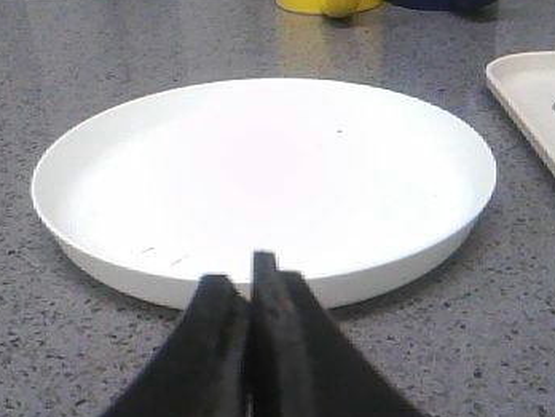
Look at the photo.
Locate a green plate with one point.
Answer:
Not visible
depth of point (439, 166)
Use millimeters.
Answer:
339 mm
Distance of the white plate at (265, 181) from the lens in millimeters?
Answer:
344 mm
